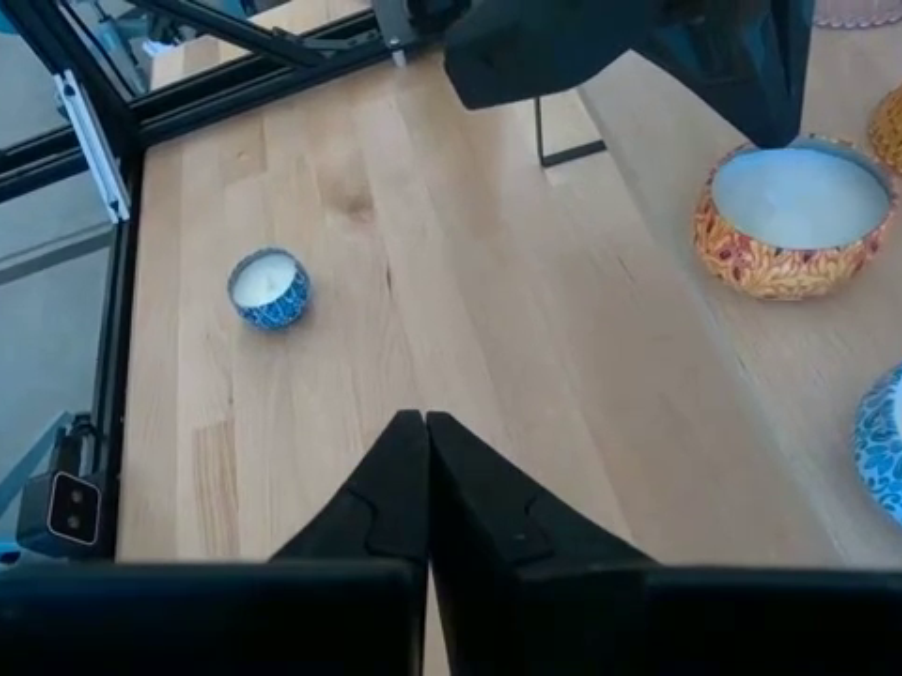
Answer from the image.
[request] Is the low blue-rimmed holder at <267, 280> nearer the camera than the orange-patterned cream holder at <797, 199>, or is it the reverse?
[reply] orange-patterned cream holder
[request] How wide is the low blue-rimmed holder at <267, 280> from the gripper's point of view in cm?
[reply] 6.0
